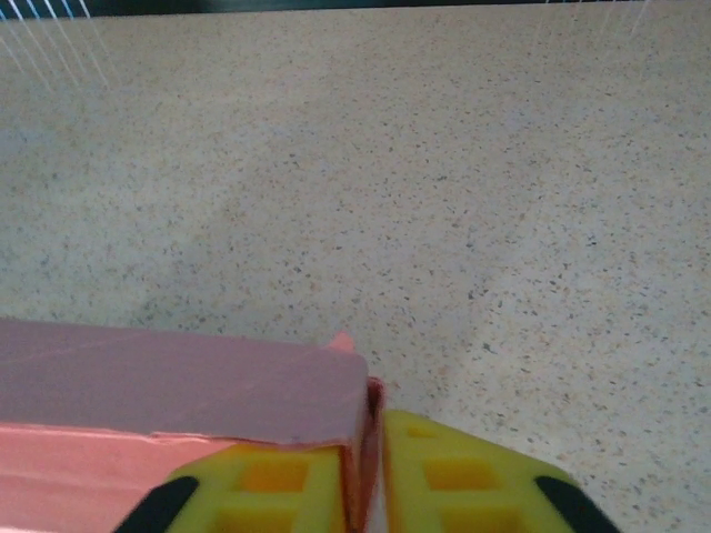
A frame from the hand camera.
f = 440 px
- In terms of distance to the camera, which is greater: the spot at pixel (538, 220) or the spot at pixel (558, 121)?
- the spot at pixel (558, 121)
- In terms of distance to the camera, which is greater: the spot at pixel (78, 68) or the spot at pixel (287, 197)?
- the spot at pixel (78, 68)
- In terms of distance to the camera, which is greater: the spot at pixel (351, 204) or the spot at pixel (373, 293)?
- the spot at pixel (351, 204)
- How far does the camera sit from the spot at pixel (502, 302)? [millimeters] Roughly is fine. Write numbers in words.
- two hundred thirty-six millimetres
